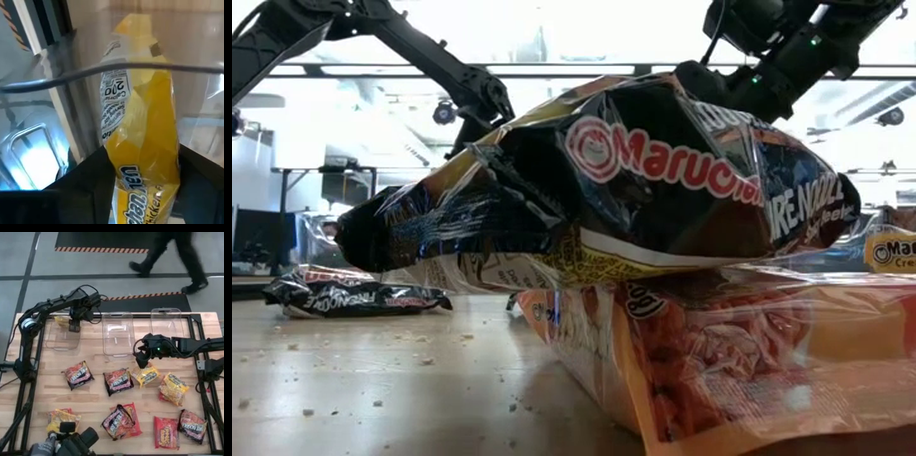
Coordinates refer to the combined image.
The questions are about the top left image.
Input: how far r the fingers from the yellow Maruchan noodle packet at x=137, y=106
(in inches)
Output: 1.5 inches, roughly.
